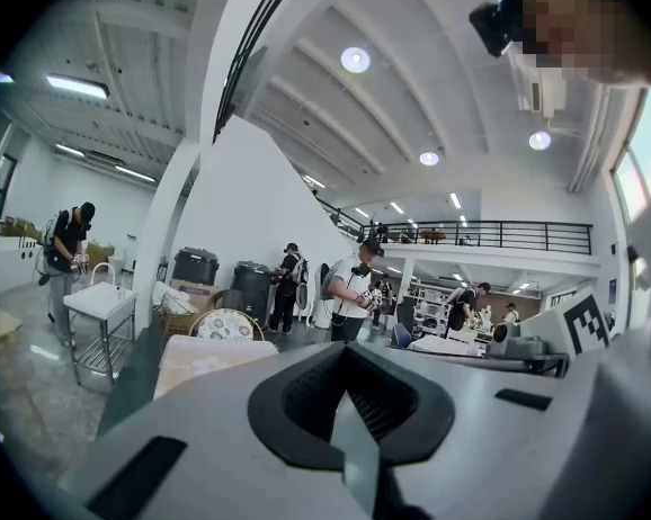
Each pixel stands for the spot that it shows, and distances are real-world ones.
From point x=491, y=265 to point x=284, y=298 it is 16.3 ft.
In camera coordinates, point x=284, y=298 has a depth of 8.8 ft.
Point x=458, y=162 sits 14.0 ft from the camera.
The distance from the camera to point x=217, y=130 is 8.1 ft.
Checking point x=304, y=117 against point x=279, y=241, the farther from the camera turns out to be point x=304, y=117.
